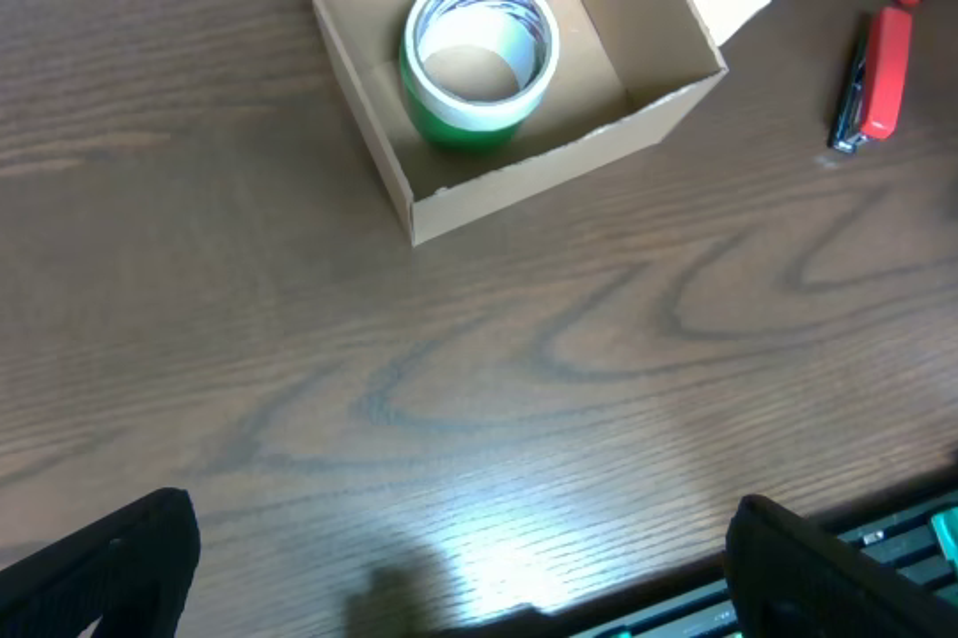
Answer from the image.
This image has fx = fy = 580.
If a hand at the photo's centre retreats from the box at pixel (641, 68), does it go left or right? left
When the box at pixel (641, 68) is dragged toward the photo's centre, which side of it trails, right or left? right
